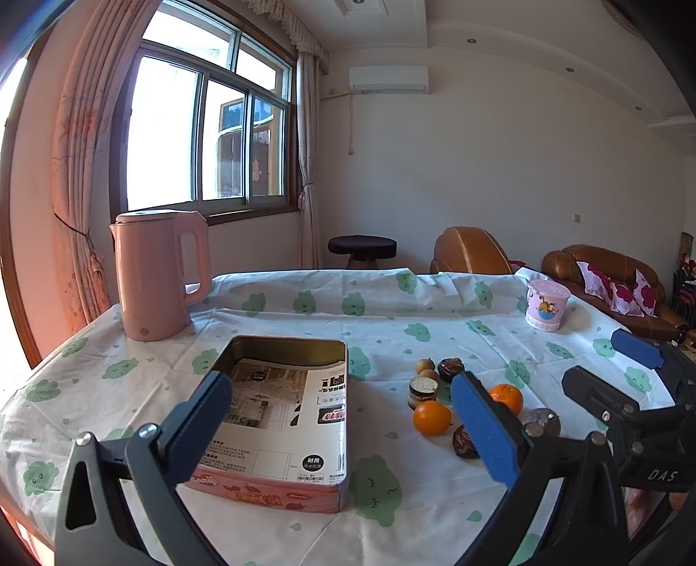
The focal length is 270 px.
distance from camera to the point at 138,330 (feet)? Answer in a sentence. From the look of it, the point at 138,330 is 1.2 feet from the camera.
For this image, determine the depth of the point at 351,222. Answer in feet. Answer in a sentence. In this image, the depth of the point at 351,222 is roughly 8.6 feet.
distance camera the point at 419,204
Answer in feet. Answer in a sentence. The depth of the point at 419,204 is 7.8 feet.
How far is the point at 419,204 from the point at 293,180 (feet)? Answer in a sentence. A straight line from the point at 419,204 to the point at 293,180 would be 4.0 feet long.
